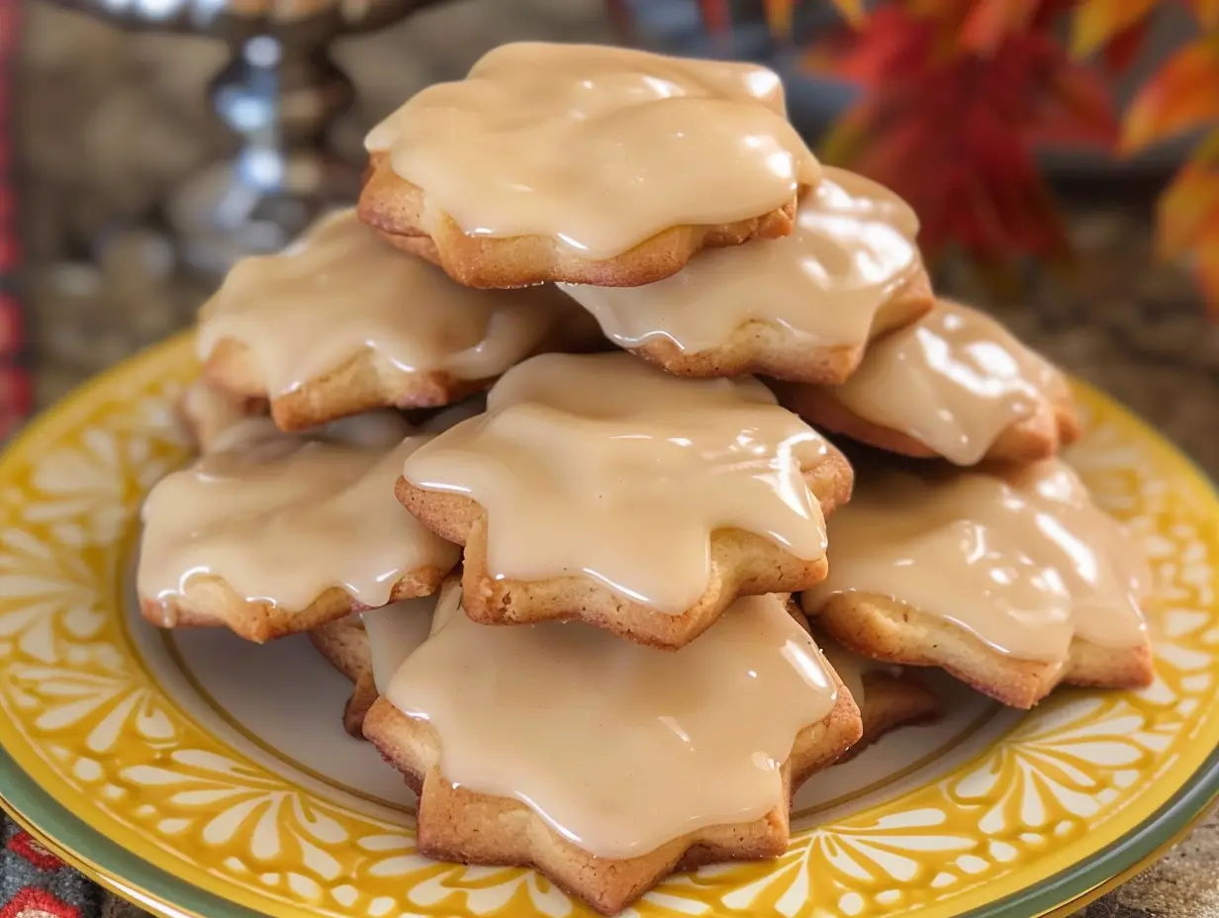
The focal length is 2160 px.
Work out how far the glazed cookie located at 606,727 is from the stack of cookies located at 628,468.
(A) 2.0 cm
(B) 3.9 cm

B

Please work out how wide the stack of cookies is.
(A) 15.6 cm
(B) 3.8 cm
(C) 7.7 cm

A

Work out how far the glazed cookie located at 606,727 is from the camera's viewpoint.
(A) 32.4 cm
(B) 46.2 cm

A

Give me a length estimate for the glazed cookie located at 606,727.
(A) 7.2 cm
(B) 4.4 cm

A

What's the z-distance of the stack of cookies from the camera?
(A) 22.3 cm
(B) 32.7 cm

B

